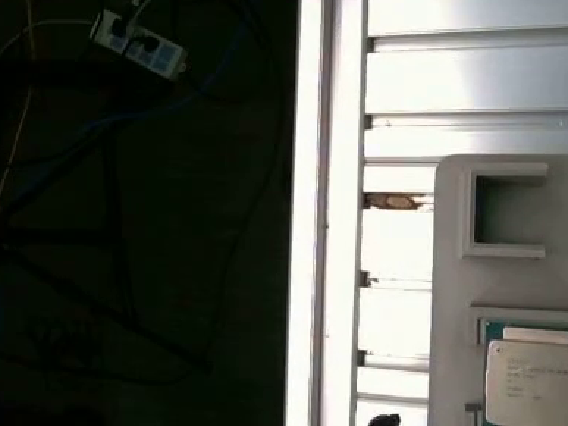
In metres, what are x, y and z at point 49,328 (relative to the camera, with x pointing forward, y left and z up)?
(1.323, 0.518, -0.256)

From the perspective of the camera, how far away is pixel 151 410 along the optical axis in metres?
1.212

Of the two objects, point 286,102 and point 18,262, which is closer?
point 286,102

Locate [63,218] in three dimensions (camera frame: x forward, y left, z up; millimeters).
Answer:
(1333, 488, -12)

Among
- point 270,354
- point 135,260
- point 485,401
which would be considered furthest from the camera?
point 135,260

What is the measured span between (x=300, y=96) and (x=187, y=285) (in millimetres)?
951

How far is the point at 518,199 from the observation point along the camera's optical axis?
0.848 feet

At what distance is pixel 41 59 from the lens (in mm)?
1387

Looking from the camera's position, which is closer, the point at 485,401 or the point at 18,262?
the point at 485,401

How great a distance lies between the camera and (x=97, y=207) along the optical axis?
130.3 cm

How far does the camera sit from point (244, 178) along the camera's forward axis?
1174 millimetres

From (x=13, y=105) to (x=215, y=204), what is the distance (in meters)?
0.587

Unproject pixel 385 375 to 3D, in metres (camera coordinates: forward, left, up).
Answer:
(0.281, -0.050, -0.080)

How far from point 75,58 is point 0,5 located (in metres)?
0.264

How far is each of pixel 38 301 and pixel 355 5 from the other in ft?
4.050

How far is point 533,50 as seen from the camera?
26.5cm

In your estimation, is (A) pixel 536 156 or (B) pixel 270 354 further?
(B) pixel 270 354

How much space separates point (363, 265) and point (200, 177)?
95.3 centimetres

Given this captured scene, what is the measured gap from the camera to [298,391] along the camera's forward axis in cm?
29.4

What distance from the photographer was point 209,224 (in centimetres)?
119.7

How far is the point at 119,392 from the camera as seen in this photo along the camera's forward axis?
4.082 feet

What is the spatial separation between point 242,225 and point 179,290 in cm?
19.3

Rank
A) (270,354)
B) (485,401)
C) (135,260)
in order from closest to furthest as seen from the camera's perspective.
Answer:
(485,401) → (270,354) → (135,260)
